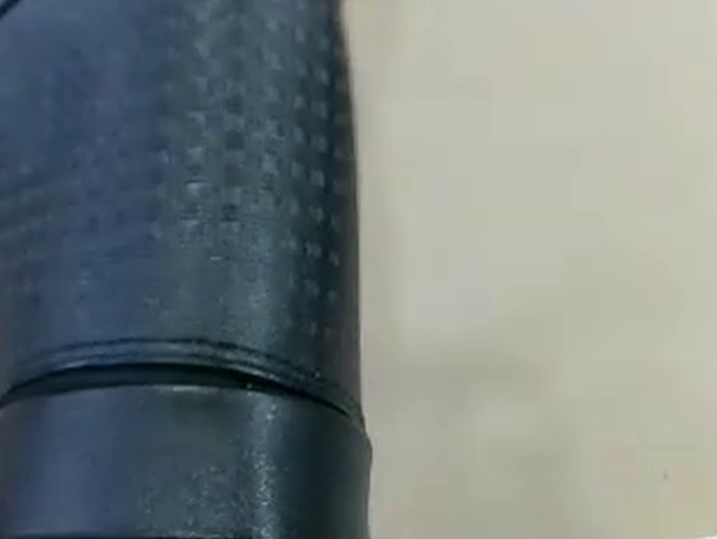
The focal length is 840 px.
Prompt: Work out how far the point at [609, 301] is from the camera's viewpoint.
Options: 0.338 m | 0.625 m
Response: 0.338 m

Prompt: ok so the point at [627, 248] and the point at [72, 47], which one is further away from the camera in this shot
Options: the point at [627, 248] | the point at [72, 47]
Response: the point at [627, 248]

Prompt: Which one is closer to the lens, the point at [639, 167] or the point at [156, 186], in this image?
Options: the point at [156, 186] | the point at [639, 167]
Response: the point at [156, 186]

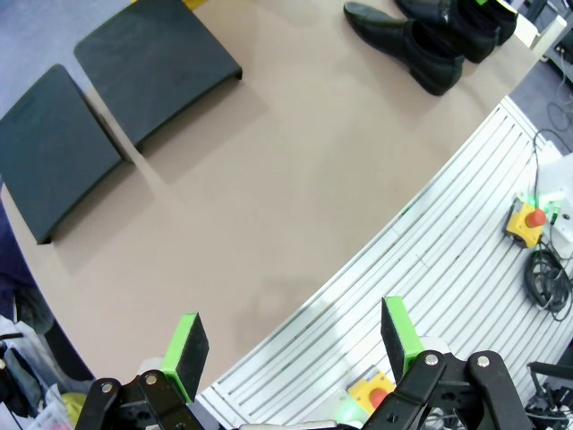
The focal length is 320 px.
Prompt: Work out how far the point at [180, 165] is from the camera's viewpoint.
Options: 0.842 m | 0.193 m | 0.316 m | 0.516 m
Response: 0.516 m

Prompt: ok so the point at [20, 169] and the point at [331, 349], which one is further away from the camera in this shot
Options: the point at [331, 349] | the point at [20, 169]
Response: the point at [331, 349]

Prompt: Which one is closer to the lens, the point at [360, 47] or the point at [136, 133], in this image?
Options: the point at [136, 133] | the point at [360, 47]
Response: the point at [136, 133]

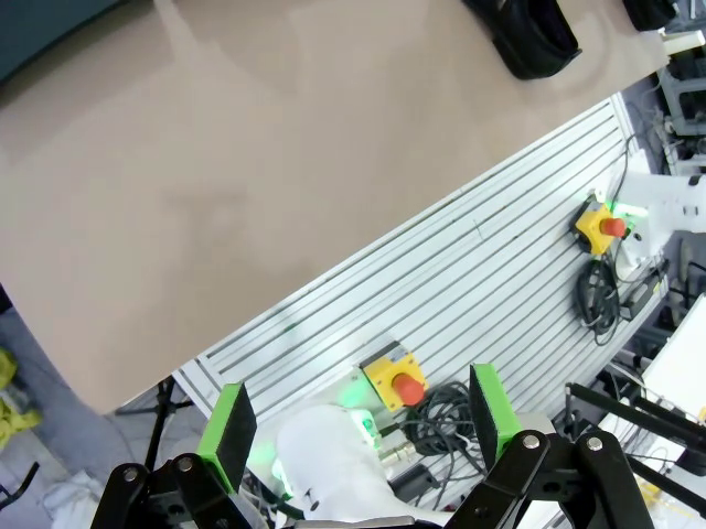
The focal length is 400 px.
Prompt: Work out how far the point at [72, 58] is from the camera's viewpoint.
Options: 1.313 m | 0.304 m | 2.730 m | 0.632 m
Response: 0.304 m

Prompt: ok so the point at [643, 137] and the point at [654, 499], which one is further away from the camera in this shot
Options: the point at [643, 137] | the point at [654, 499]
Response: the point at [643, 137]

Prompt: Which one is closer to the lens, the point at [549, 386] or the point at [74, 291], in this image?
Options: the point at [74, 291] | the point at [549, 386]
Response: the point at [74, 291]

